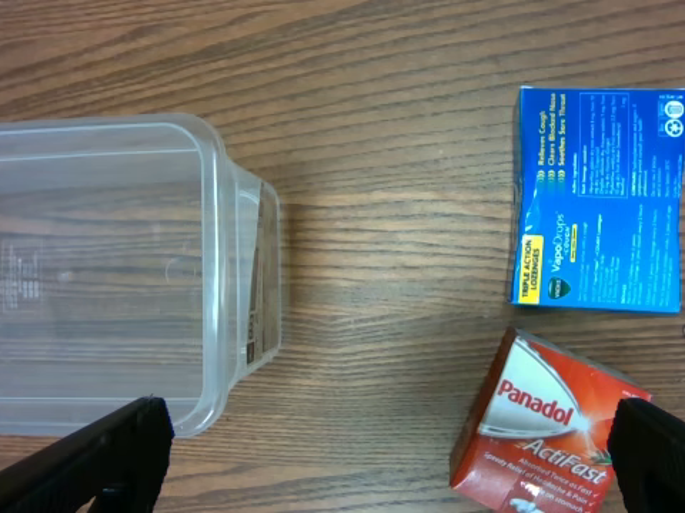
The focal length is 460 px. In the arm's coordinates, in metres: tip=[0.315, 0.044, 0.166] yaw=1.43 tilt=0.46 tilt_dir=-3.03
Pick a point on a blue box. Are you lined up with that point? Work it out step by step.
Blue box: at (602, 136)
Going straight down, the gripper lands at: (423, 320)
Gap right in the picture ≈ 0.091 m
Gap up in the picture ≈ 0.098 m
Picture right, in the arm's axes = (cos(yaw), sin(yaw)) = (cos(1.43), sin(1.43)) = (0.140, 0.990)
Picture up, in the arm's axes = (-sin(yaw), cos(yaw)) = (-0.990, 0.140)
Move = gap right × picture right + gap up × picture up = 0.091 × (0.140, 0.990) + 0.098 × (-0.990, 0.140) = (-0.084, 0.104) m
Target = tip + move = (0.315, 0.044) + (-0.084, 0.104) = (0.231, 0.148) m
Distance to move = √((-0.084)² + 0.104²) = 0.134 m
Lined up (within 0.02 m)? 0.134 ≥ 0.02, so no
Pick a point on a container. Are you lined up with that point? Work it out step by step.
Container: at (107, 227)
Going straight down, the gripper lands at: (423, 320)
Gap right in the picture ≈ -0.207 m
Gap up in the picture ≈ 0.057 m
Picture right, in the arm's axes = (cos(yaw), sin(yaw)) = (cos(1.43), sin(1.43)) = (0.140, 0.990)
Picture up, in the arm's axes = (-sin(yaw), cos(yaw)) = (-0.990, 0.140)
Move = gap right × picture right + gap up × picture up = -0.207 × (0.140, 0.990) + 0.057 × (-0.990, 0.140) = (-0.085, -0.197) m
Target = tip + move = (0.315, 0.044) + (-0.085, -0.197) = (0.230, -0.153) m
Distance to move = √((-0.085)² + (-0.197)²) = 0.215 m
Lined up (within 0.02 m)? 0.215 ≥ 0.02, so no
